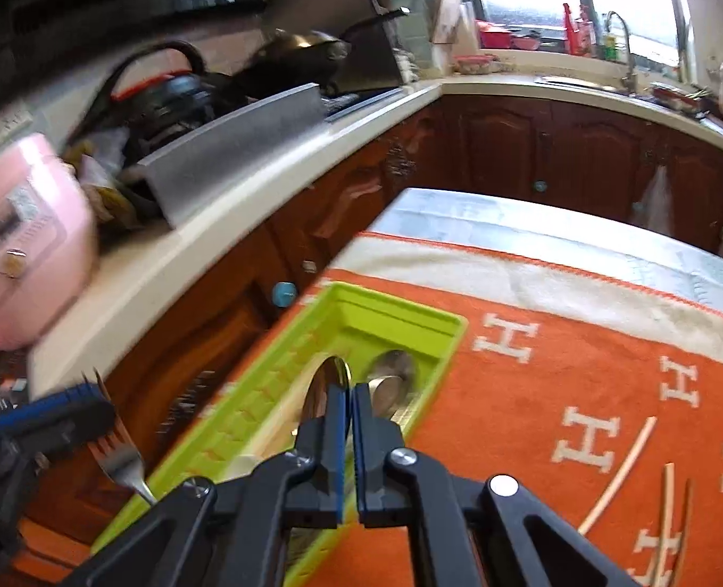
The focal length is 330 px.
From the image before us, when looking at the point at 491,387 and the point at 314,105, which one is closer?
the point at 491,387

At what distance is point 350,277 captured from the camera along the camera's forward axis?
1.126ft

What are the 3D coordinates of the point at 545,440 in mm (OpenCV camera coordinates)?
(124, 96, 177)

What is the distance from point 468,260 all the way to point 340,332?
0.504 ft

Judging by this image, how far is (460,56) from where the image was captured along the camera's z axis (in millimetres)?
1049

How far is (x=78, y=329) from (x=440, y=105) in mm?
1062

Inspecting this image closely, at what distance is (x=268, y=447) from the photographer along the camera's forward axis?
0.687 feet

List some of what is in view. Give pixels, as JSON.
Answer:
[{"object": "fork", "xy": [117, 454]}]

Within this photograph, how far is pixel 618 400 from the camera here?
17.7cm

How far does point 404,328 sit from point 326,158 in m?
0.32

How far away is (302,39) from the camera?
1.913 ft

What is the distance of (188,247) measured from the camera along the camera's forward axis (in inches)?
11.32

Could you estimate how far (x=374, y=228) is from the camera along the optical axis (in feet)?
1.36

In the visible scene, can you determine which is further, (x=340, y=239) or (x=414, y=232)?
(x=340, y=239)

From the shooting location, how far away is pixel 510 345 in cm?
24.0

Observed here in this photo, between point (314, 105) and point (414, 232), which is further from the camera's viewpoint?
point (314, 105)

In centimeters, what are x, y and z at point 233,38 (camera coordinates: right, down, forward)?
(-40.3, -84.5, 76.0)

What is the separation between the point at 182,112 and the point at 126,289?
31.7 cm
